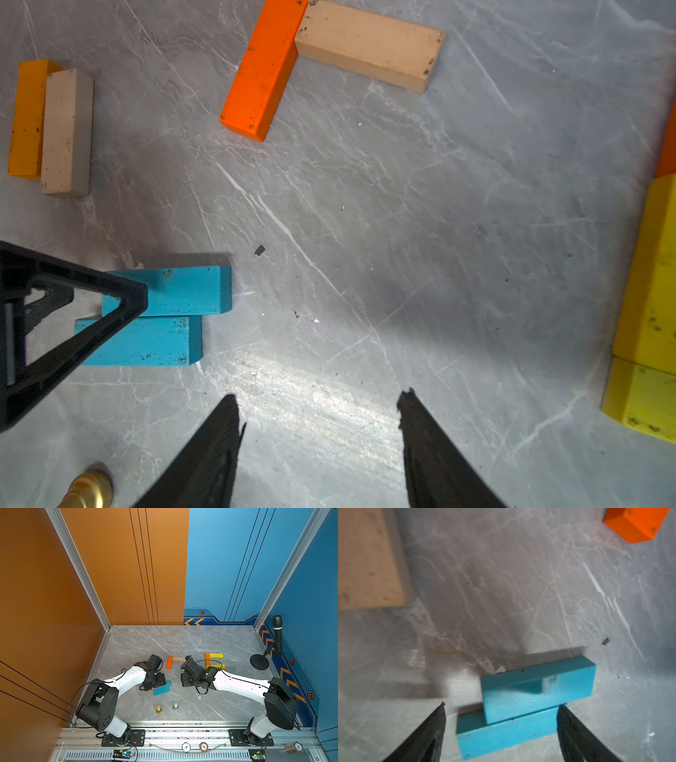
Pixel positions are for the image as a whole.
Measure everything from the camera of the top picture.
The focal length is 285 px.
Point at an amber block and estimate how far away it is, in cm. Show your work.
Pixel: (27, 117)
Edge pixels: (17, 176), (43, 59)
Size in pixels = √((43 − 17)² + (176 − 59)²) = 120 px
Physical size ≈ 8.9 cm
Distance from the camera = focal length × physical size / size in pixels = 285 × 8.9 / 120 = 21.1 cm
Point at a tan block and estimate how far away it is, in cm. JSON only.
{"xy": [66, 131], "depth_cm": 21.3}
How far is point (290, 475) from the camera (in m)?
0.178
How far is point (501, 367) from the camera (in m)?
0.161
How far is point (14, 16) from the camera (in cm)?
25.2
